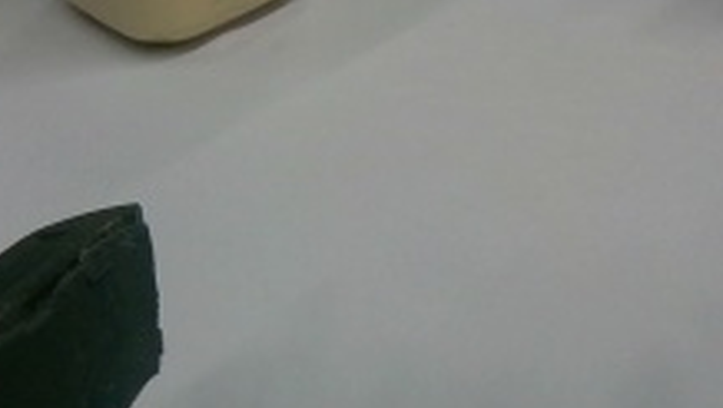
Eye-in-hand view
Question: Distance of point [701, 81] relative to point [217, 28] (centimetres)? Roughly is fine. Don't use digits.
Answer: nineteen centimetres

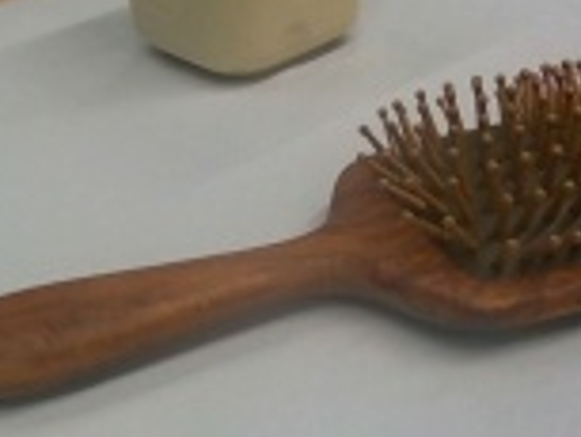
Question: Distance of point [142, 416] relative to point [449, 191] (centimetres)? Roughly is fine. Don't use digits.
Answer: ten centimetres

